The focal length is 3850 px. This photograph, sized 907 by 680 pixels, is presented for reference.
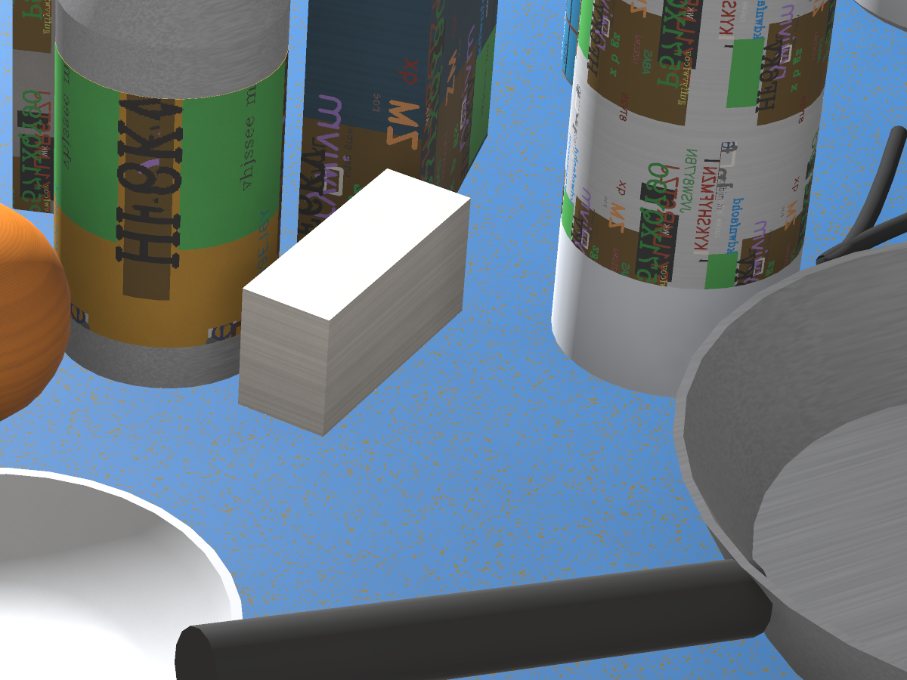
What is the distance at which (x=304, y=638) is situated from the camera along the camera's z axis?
96.6 centimetres

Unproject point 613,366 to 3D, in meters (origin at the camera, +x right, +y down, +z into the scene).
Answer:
(0.049, 0.008, 1.190)

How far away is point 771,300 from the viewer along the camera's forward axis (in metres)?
1.159

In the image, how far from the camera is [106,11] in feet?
3.656

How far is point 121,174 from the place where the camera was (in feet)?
3.729

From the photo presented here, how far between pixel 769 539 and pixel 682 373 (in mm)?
80

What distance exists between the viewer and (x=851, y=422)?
3.862 feet

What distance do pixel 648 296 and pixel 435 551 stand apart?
0.371ft

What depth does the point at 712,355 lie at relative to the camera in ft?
3.715

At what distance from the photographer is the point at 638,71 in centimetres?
113.3

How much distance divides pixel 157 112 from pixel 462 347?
140 millimetres

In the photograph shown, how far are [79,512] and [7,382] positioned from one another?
0.057m

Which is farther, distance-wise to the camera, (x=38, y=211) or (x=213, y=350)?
(x=38, y=211)

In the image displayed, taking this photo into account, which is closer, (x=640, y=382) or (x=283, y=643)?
(x=283, y=643)

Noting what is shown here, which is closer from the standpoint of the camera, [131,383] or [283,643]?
[283,643]

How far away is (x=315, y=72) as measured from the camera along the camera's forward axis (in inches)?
47.41

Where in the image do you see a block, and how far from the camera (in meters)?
(352, 301), 1.147 meters

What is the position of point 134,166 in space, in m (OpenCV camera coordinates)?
(-0.094, -0.051, 1.134)
